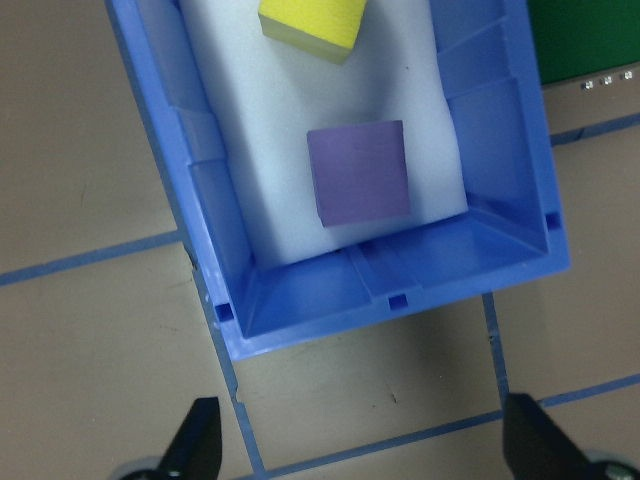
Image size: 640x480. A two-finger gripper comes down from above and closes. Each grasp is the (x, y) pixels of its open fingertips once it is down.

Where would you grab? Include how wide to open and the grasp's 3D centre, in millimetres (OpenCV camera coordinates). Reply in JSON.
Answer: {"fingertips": [[295, 181], [412, 164]], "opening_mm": 80, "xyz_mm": [21, -46, 313]}

